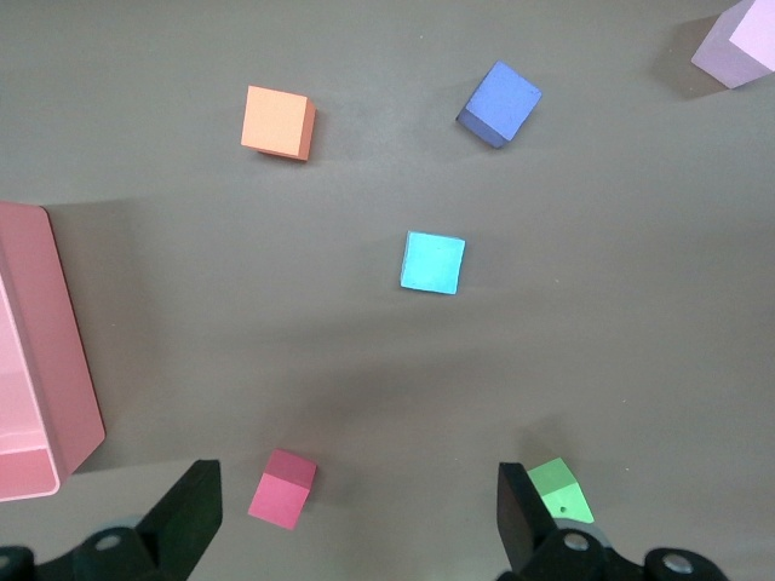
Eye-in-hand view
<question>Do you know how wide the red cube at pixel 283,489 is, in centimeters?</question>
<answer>5.9 centimeters</answer>
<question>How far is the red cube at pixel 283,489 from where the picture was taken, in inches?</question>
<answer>21.9 inches</answer>
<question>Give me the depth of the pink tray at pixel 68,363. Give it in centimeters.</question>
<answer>54.1 centimeters</answer>
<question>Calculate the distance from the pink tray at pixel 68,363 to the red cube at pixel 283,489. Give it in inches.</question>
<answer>11.5 inches</answer>
